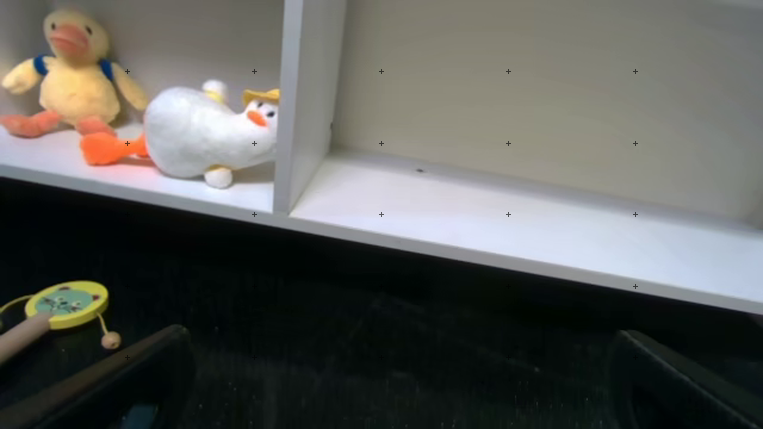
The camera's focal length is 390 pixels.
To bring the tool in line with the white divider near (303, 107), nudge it left.
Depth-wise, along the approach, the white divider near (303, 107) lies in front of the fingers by 225 millimetres.
